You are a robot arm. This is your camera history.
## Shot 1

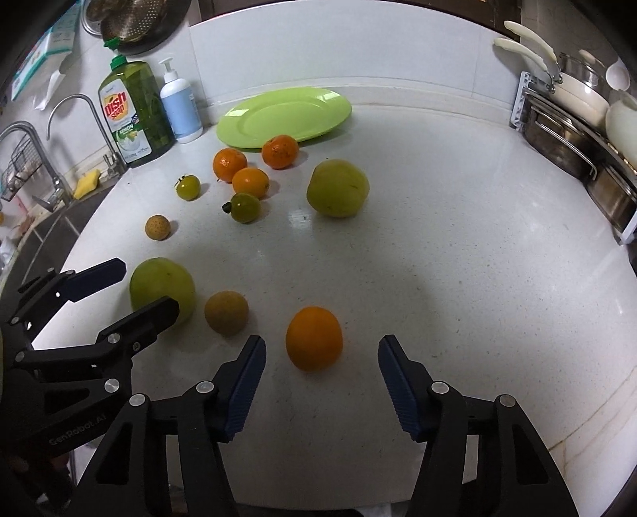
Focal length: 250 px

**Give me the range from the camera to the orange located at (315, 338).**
11.9 centimetres

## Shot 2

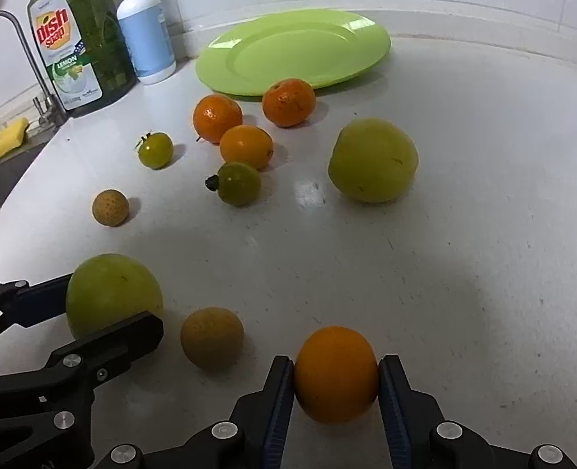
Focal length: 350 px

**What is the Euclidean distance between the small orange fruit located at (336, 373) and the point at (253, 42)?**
41.9 centimetres

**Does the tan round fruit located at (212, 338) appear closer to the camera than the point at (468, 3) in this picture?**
yes

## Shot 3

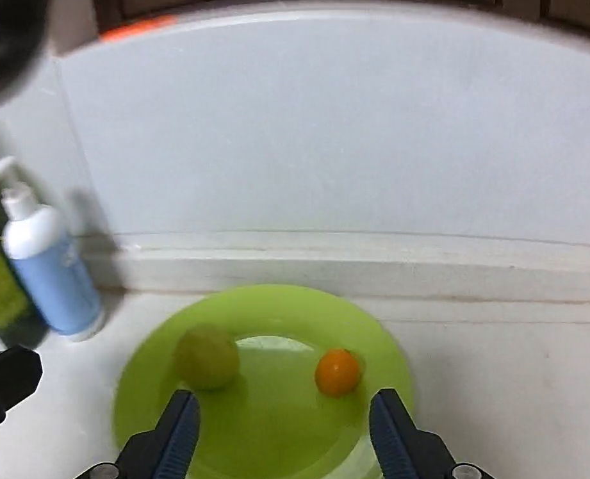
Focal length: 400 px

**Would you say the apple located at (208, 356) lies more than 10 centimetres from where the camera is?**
yes

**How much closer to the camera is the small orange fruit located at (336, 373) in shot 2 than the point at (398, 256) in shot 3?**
24.1 centimetres

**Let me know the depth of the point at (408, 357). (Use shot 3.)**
30.5 centimetres

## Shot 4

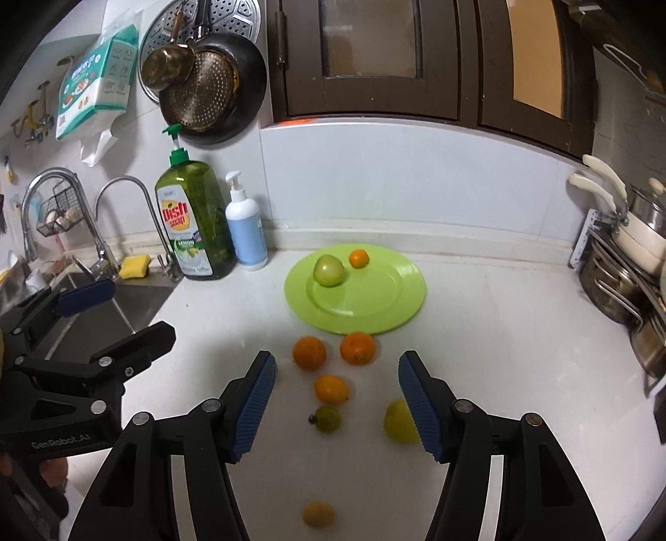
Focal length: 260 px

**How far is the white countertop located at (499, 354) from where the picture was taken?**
29.7 centimetres

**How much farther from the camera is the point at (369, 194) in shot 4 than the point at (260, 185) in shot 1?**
23.4 centimetres

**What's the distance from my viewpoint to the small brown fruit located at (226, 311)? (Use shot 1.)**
13.8 centimetres

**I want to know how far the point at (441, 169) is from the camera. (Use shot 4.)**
39.8 centimetres

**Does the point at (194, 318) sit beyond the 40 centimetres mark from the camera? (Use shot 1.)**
no

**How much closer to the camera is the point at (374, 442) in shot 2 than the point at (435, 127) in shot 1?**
22.4 centimetres

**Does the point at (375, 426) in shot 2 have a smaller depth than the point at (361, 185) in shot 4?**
yes

